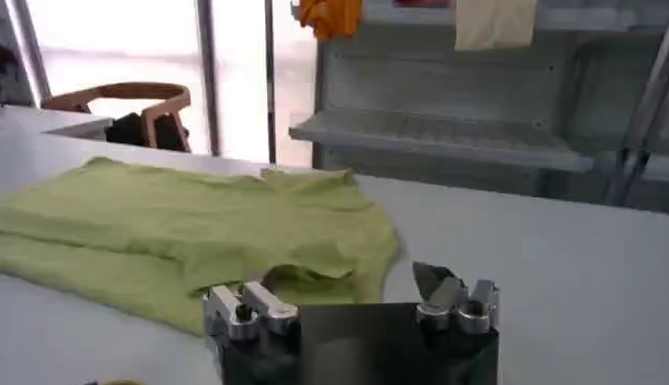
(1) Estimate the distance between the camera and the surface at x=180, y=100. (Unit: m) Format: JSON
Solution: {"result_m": 1.65}
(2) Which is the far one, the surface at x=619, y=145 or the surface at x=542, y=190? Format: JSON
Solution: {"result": "surface at x=542, y=190"}
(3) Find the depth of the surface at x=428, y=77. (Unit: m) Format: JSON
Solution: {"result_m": 1.33}
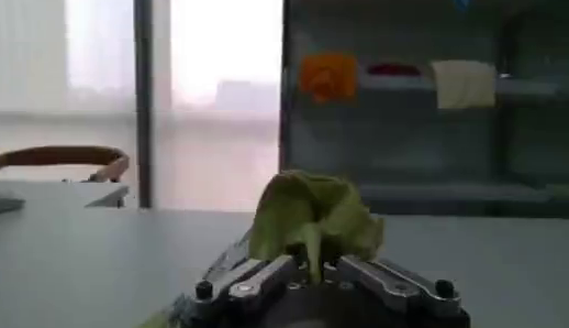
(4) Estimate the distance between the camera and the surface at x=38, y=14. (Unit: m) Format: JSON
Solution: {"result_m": 1.72}
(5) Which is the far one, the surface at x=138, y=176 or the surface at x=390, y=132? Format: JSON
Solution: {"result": "surface at x=138, y=176"}
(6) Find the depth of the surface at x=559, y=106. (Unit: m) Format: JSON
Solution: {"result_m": 1.24}
